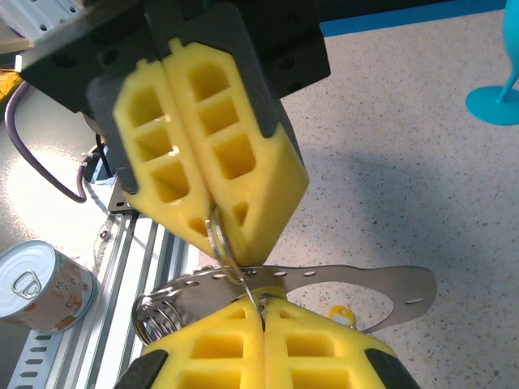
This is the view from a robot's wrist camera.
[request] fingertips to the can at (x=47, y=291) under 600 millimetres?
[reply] yes
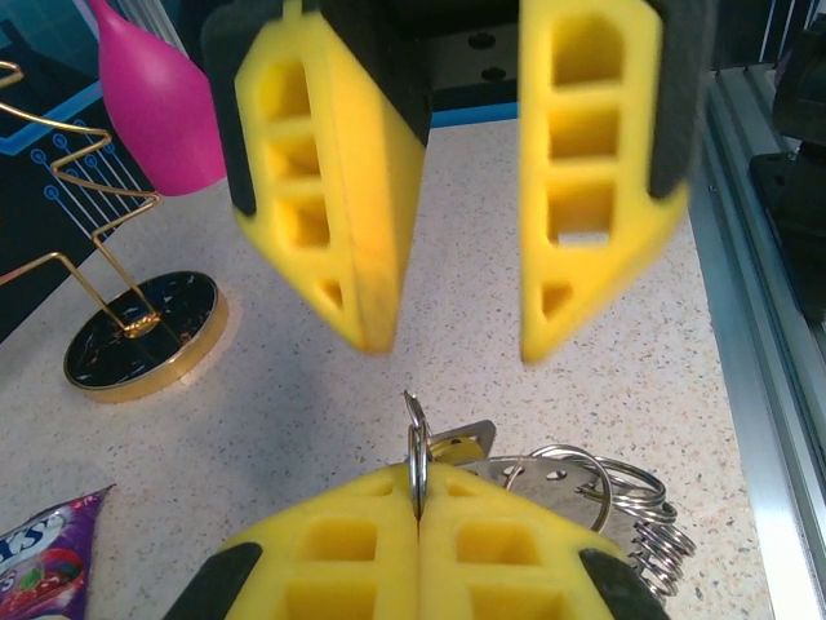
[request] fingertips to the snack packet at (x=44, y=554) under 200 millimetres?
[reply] no
